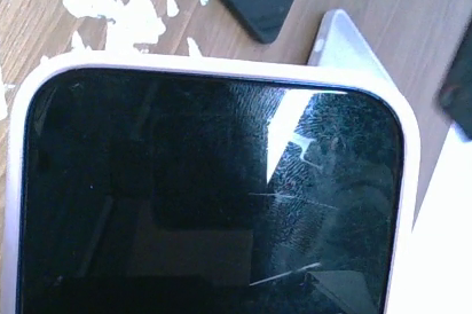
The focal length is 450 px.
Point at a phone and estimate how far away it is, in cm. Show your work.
Pixel: (210, 210)
Opposite edges: (4, 268), (386, 286)
Apparent size = √((386 - 4)² + (286 - 268)²) = 382 px
Physical size ≈ 7.0 cm
Distance = focal length × physical size / apparent size = 450 × 7.0 / 382 = 8.2 cm
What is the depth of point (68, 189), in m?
0.08
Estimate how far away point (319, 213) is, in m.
0.08
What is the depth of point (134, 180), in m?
0.08
